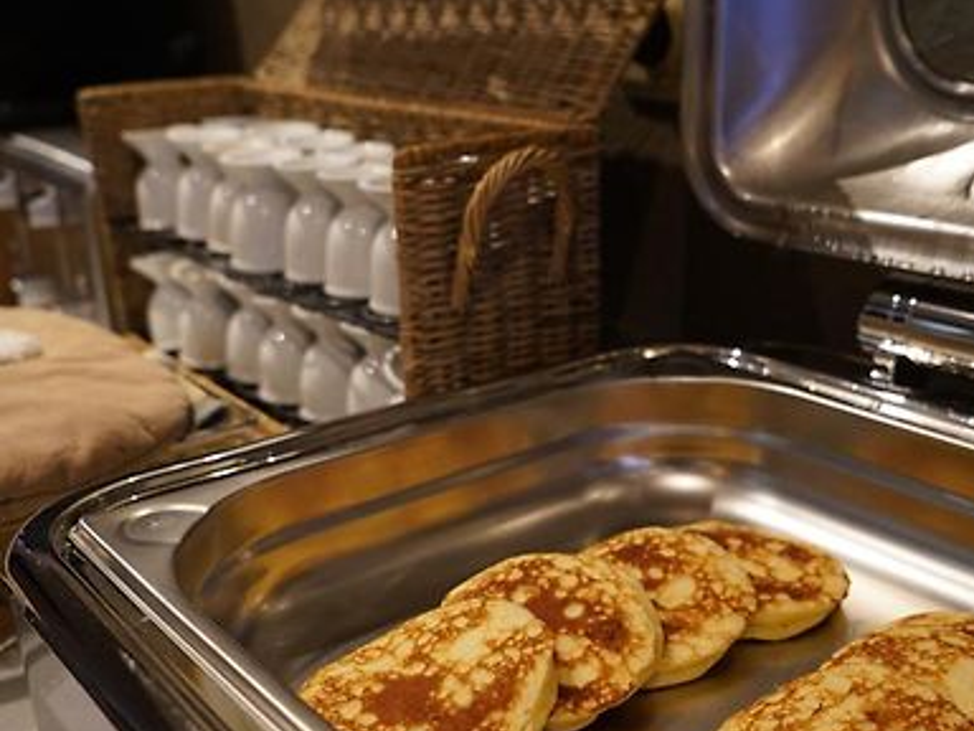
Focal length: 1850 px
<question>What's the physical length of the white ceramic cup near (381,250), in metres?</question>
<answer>0.075 metres</answer>
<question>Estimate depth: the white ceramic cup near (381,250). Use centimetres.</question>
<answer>97.3 centimetres</answer>
